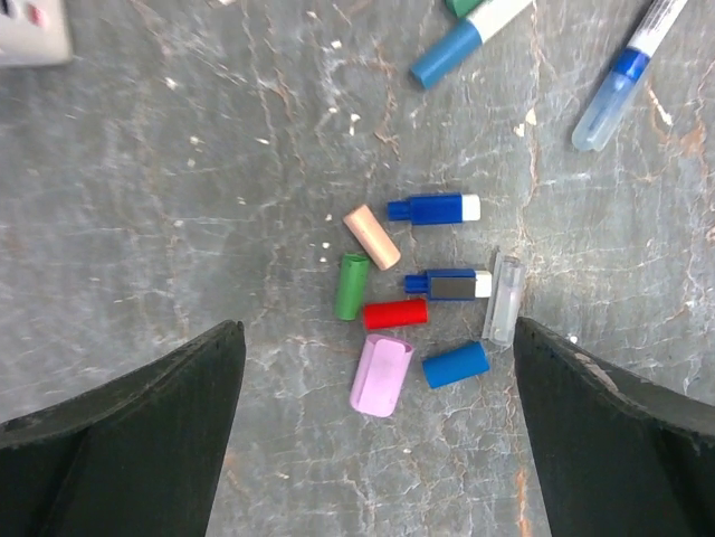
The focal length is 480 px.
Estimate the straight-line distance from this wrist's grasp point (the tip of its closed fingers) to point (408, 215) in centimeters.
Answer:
8.3

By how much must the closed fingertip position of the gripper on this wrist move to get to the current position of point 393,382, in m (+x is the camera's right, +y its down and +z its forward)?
(0.011, 0.036, 0.085)

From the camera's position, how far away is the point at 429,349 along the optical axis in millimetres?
244

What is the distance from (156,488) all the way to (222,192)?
0.16 metres

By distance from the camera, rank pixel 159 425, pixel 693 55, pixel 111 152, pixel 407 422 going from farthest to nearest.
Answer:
pixel 407 422, pixel 111 152, pixel 693 55, pixel 159 425

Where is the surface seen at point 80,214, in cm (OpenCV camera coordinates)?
(-13.4, -2.6, 24.2)

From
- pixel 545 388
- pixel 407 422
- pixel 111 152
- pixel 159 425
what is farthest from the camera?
pixel 407 422

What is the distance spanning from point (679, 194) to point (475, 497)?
19.0 cm

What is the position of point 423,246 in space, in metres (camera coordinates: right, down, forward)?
(0.032, -0.010, 0.231)

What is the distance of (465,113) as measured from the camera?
0.697 ft

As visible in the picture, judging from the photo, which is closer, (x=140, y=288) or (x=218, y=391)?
(x=218, y=391)

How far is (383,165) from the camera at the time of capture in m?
0.22

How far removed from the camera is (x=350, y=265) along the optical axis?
226mm

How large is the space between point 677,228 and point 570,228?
0.164 ft

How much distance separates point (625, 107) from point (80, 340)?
0.29m

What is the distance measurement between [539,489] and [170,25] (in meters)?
0.30

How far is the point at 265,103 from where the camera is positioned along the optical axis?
0.720ft

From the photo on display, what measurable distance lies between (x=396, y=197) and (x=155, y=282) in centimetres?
12.8

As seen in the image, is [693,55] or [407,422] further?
[407,422]

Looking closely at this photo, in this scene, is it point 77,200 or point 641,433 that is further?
point 77,200

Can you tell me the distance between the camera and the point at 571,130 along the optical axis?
0.21 metres

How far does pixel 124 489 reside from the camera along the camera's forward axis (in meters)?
0.08

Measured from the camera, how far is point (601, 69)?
0.20 m

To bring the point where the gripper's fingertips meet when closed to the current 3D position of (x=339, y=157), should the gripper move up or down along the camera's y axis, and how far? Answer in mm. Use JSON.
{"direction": "up", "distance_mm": 70}

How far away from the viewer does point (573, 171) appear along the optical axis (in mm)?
215

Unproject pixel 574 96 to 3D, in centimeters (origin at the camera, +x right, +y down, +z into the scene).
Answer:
(9.6, -7.5, 20.6)

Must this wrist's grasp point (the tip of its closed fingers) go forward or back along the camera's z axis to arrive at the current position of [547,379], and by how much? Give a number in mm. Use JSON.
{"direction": "back", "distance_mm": 34}
